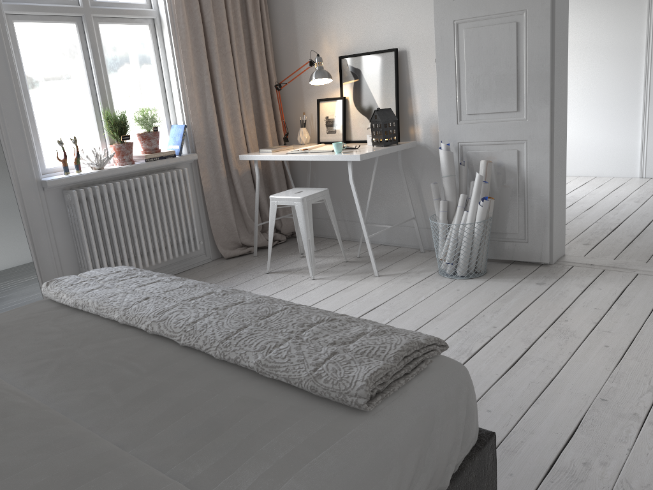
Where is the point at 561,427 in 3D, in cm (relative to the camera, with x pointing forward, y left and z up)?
(191, -79, -62)

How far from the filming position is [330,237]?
4.63 m

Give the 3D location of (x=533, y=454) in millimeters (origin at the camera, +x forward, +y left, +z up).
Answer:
(1785, -653, -667)

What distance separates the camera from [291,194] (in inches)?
147

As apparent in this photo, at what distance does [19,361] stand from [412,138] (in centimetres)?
296

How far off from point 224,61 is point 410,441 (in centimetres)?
357

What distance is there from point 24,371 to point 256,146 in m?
3.14

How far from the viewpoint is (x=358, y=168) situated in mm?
4269

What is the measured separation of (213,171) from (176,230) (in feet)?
1.76

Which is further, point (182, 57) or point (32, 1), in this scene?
point (182, 57)

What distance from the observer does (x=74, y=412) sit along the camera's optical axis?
1231mm

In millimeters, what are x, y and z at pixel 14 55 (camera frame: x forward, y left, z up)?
(3212, 1773, 1063)

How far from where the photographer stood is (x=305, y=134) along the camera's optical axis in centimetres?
438

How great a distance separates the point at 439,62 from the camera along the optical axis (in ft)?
11.3

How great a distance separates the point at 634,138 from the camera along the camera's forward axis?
573 cm

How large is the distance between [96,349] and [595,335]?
2085mm

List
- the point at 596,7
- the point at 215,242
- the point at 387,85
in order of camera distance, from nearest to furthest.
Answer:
1. the point at 387,85
2. the point at 215,242
3. the point at 596,7

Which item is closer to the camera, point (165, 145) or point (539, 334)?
point (539, 334)

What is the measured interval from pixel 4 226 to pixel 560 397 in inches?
114

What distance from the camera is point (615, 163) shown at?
233 inches

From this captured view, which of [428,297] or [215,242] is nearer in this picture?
[428,297]

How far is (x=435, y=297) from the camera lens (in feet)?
10.3

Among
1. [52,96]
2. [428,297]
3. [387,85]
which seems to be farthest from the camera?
[387,85]
